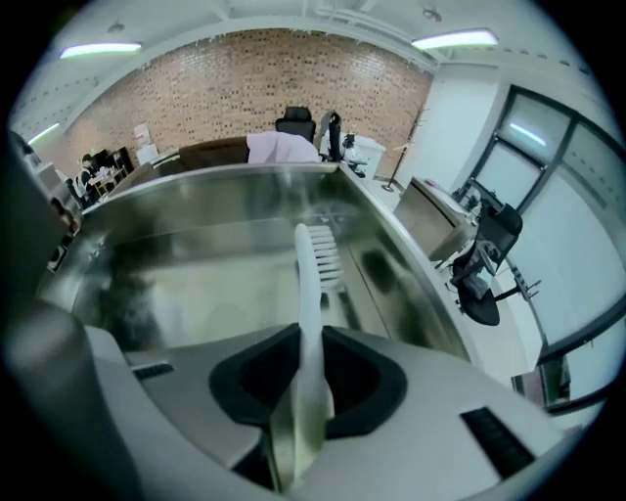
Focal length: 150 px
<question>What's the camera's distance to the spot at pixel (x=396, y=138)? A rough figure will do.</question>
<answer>About 2.4 m from the camera.</answer>
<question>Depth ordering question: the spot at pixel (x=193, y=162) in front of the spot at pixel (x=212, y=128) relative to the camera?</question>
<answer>yep</answer>
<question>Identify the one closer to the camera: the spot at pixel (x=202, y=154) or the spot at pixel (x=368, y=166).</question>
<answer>The nearer one is the spot at pixel (x=202, y=154).</answer>
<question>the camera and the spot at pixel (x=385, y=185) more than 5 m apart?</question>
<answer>nope</answer>
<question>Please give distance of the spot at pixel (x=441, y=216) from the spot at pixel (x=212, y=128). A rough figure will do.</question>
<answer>~4.0 m</answer>
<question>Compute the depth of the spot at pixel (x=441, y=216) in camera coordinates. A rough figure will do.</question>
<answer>1.1 m, roughly.</answer>
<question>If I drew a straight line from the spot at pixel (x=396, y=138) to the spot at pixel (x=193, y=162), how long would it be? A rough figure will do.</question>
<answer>Best guess: 3.6 m.</answer>
